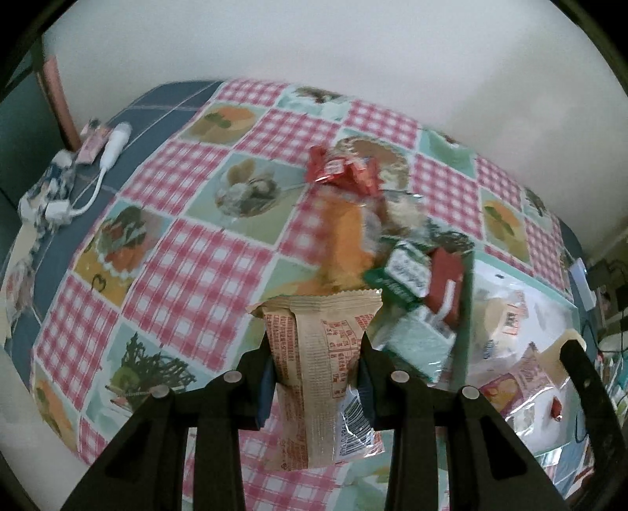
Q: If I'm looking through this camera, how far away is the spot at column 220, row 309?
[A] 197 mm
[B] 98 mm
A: A
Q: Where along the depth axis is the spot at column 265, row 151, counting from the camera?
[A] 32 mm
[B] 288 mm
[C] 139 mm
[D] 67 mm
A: B
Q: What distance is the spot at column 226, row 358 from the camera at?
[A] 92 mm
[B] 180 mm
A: B
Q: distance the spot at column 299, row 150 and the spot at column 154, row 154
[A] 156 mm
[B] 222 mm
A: B
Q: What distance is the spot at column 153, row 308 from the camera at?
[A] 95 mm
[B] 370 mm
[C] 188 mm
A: C
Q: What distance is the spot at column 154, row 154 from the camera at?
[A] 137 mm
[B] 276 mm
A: B
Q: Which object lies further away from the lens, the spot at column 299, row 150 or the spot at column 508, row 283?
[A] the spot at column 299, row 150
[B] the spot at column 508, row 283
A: A
